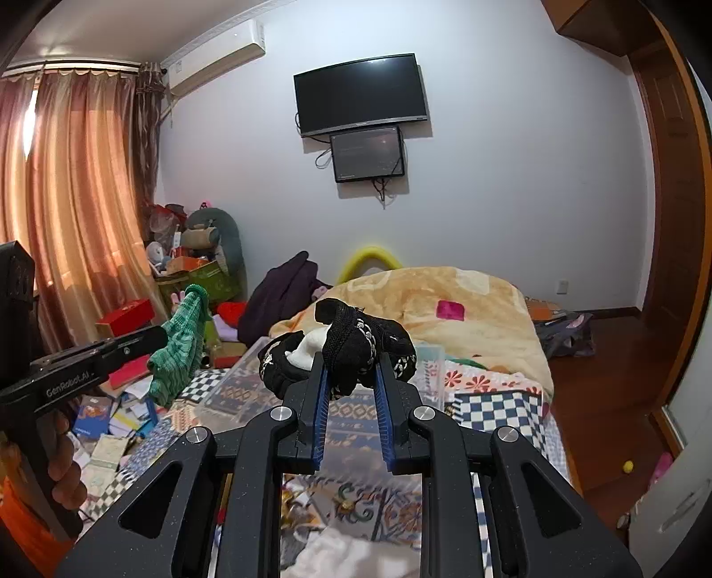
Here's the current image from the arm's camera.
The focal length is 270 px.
The camera is separated from the cream fleece blanket near (445, 289) by 0.81m.
The distance from the camera to the surface at (387, 158) is 1.35m.
Between the surface at (216, 166) and the surface at (565, 193), the one lying at greater depth is the surface at (216, 166).
Between the surface at (242, 279) and the surface at (151, 281), the greater distance from the camera belongs to the surface at (242, 279).
From the camera, the surface at (151, 162) is more distant than the surface at (529, 207) by 0.29m.
